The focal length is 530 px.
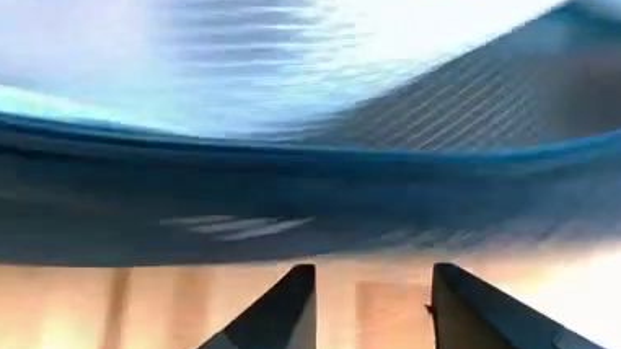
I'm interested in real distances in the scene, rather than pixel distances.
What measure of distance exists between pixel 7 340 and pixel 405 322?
107mm

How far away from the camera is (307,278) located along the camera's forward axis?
9.6 cm

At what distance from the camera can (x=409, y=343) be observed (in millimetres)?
152

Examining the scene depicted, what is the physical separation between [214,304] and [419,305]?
0.061m

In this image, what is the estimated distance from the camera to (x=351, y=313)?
15.3cm

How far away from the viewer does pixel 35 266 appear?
14.2 centimetres

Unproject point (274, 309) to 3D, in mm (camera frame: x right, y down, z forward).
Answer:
(-5, 21, 82)

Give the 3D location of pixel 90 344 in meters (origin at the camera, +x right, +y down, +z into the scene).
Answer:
(-0.057, 0.044, 0.137)

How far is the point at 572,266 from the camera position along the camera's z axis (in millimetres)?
173

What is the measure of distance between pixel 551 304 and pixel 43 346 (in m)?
0.150

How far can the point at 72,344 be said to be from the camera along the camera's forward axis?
136 millimetres

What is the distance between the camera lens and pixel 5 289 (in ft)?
0.457

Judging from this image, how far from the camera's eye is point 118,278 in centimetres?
14.5

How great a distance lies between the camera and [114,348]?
0.138 m

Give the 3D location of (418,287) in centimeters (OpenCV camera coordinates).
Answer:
(3.3, 3.5, 15.9)
